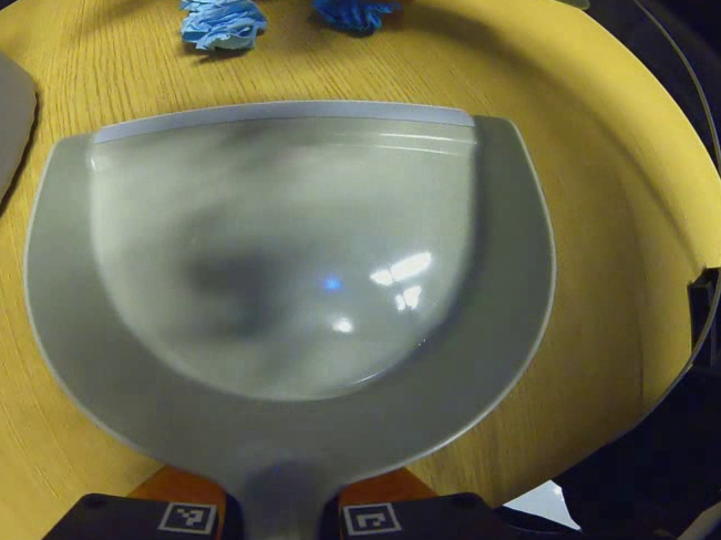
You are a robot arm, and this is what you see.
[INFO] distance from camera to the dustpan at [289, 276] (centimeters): 14.1
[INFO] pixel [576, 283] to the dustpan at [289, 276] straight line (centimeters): 15.1
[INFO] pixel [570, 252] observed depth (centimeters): 16.9
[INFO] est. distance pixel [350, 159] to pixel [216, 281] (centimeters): 8.1
